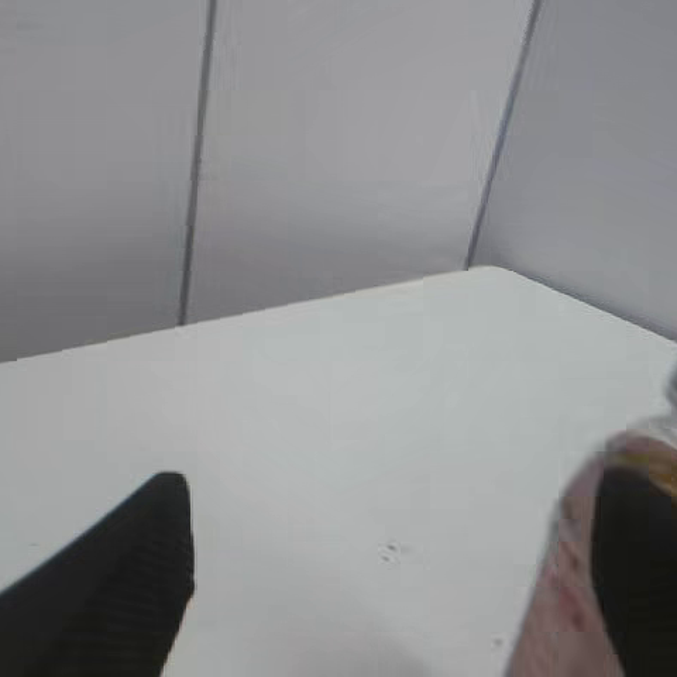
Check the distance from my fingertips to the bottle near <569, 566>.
Around 87 millimeters.
